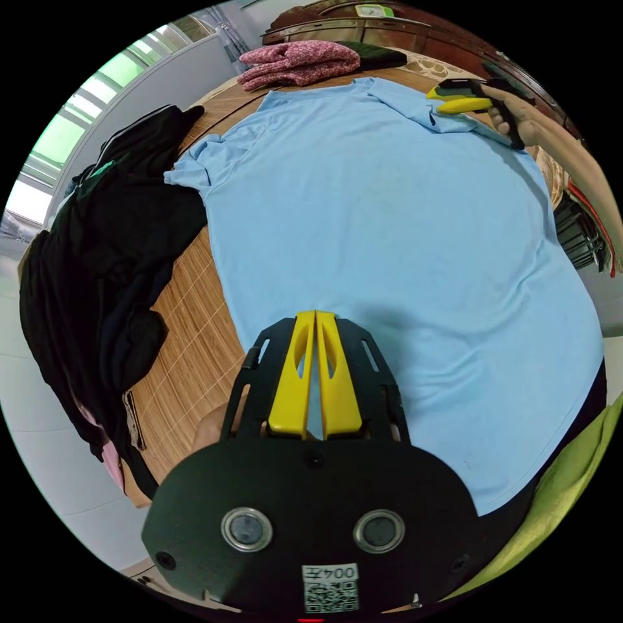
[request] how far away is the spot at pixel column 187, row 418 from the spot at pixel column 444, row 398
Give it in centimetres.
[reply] 34.0
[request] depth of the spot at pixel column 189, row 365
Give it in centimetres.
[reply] 22.2
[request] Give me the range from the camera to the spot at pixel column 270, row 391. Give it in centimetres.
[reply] 7.2
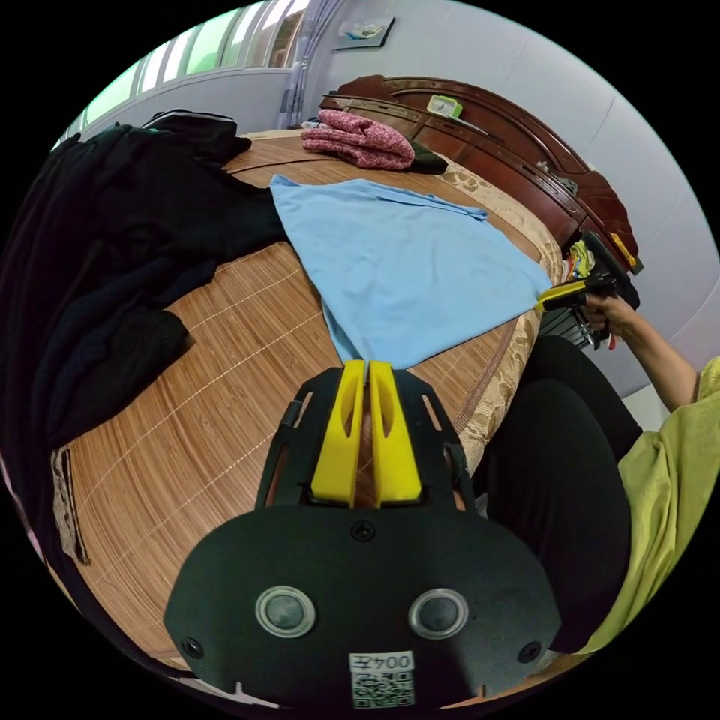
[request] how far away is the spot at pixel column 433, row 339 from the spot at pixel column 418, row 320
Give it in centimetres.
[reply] 2.8
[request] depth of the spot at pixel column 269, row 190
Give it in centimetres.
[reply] 29.6
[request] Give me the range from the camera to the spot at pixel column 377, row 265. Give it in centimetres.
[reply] 26.0
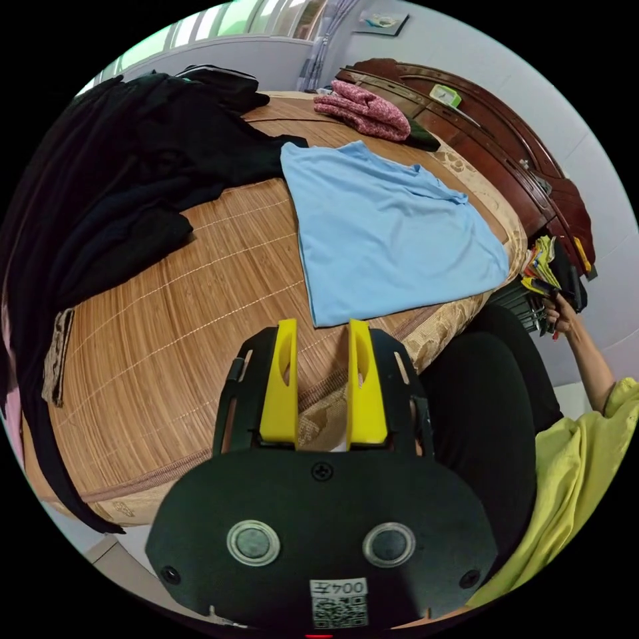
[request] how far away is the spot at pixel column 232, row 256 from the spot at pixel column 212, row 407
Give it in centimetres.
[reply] 16.7
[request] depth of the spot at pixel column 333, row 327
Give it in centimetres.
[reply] 20.0
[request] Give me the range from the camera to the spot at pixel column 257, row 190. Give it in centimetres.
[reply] 24.9
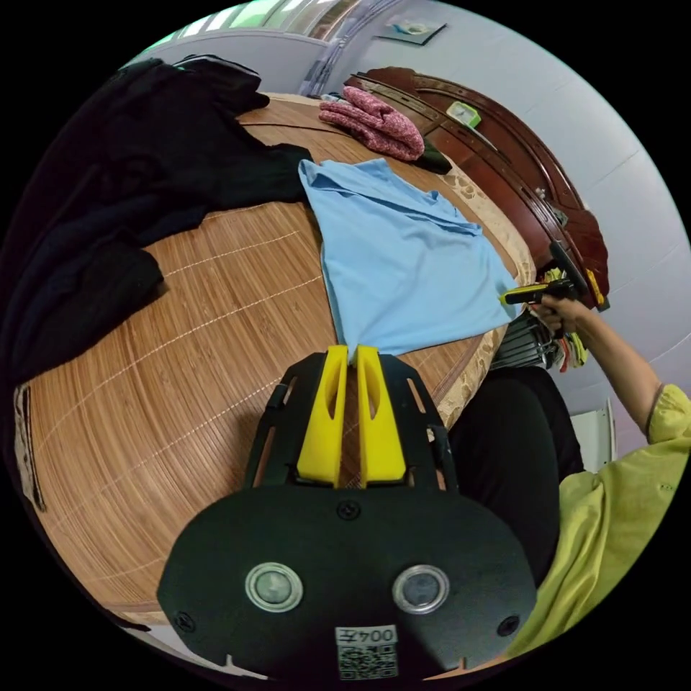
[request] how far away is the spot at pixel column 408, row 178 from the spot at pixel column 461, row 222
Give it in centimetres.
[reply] 24.2
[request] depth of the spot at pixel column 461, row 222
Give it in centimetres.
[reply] 42.1
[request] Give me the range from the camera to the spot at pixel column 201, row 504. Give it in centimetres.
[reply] 9.6
